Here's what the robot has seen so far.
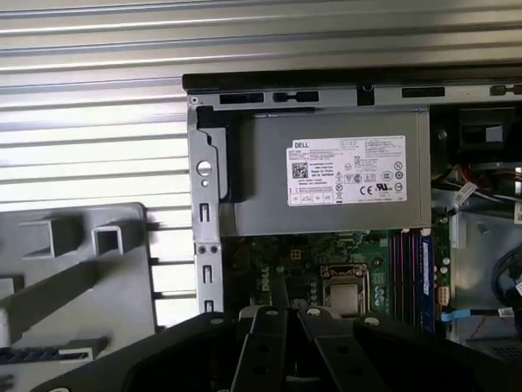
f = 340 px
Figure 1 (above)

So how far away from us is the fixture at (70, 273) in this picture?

13.3 in

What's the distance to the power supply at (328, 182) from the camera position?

8.7 in

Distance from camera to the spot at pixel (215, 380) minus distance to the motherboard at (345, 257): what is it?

-10.2 in

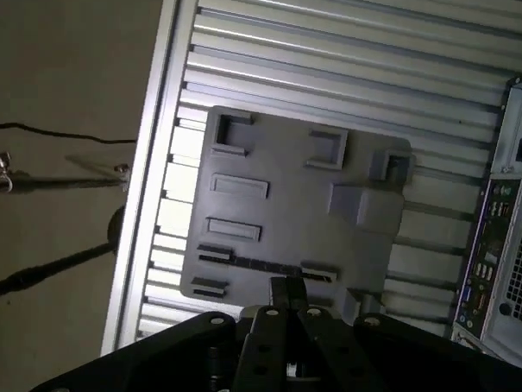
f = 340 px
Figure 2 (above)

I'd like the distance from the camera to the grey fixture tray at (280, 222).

14.3 in

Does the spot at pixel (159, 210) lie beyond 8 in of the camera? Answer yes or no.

Yes

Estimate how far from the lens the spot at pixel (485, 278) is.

13.0 in

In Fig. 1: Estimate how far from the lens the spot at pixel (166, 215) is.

14.9 in

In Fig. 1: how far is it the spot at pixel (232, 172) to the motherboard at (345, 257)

8.2 in

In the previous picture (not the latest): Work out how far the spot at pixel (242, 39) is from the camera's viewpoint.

14.4 in

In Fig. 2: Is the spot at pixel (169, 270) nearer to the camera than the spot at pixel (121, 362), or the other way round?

The spot at pixel (121, 362)

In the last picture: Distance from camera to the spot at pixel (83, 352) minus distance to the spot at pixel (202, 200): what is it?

33.4 in

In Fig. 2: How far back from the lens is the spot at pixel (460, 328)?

13.9 in

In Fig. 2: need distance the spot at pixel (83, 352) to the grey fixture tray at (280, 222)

47.3 in

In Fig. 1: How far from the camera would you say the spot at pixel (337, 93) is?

8.2 in

